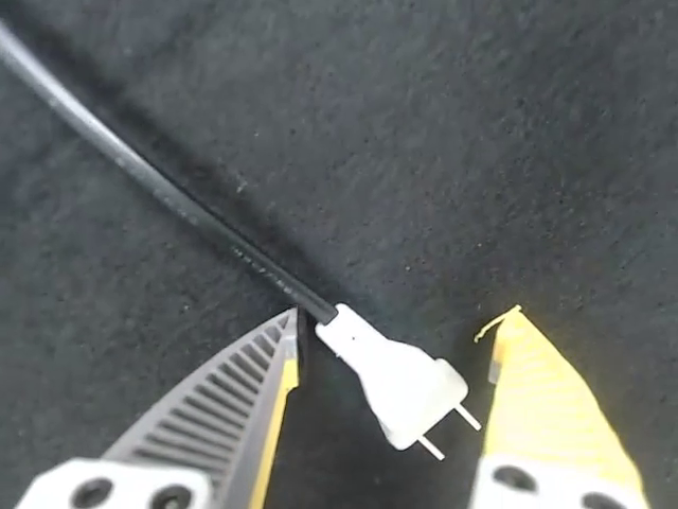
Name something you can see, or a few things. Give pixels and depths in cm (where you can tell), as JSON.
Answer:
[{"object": "white two-prong plug", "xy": [396, 384], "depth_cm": 11.8}, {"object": "black cord", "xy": [160, 185]}]

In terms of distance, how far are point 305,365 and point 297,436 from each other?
0.021 m

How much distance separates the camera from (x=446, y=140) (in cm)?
11.5

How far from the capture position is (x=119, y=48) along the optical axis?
9.8 centimetres

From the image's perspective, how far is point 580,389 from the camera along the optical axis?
96 millimetres

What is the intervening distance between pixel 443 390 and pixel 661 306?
2.83 inches

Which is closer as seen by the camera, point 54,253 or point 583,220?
point 54,253

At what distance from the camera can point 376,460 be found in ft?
0.452

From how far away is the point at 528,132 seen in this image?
0.117 meters

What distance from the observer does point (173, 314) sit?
114 millimetres

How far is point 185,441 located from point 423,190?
0.247 feet

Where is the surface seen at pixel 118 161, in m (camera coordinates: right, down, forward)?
(-0.044, -0.018, 0.102)

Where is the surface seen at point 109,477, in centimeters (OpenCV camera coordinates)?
(-3.2, 3.4, 7.2)

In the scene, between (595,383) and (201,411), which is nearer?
(201,411)

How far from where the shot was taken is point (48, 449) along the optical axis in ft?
0.388

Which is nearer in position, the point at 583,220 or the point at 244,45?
the point at 244,45

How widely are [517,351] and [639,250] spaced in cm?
5.3

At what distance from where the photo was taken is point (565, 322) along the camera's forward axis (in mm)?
134
